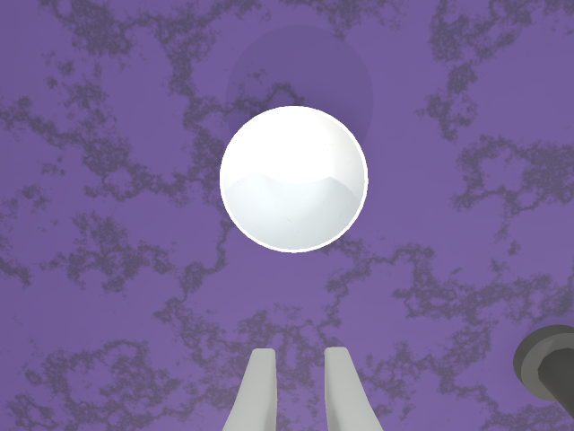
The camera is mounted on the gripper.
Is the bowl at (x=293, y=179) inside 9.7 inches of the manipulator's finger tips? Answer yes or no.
No.
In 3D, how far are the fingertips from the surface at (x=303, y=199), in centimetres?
I'd put it at 31.6 centimetres.
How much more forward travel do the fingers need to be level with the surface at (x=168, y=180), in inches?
I'd say 12.6 inches.
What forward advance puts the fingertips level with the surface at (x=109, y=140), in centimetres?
It's 32.0 centimetres.
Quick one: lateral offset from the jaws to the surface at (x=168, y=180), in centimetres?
Best guess: 13.4 centimetres to the left.
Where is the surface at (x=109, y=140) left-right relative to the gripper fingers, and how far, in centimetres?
For the surface at (x=109, y=140): 19.1 centimetres to the left.
